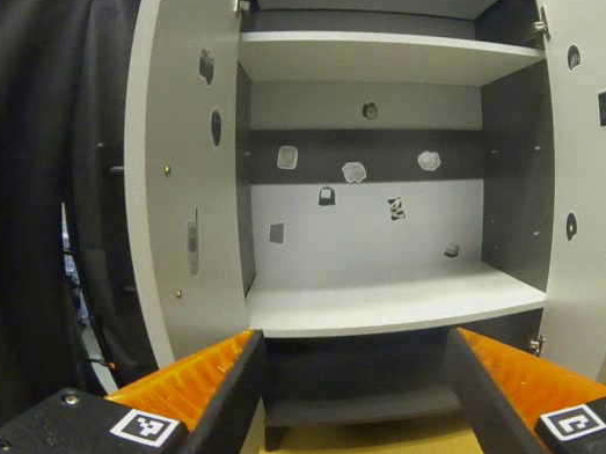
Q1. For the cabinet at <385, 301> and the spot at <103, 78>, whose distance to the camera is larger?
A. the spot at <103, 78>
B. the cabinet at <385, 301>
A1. A. the spot at <103, 78>

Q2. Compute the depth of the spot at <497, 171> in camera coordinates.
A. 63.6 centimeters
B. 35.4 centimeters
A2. A. 63.6 centimeters

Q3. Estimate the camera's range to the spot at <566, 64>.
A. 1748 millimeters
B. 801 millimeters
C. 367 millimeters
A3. C. 367 millimeters

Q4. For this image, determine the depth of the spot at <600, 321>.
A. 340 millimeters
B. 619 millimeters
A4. A. 340 millimeters

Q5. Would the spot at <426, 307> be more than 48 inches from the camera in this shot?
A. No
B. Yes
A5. A. No

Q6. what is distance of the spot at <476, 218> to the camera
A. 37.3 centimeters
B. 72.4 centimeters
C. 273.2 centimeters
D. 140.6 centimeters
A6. B. 72.4 centimeters

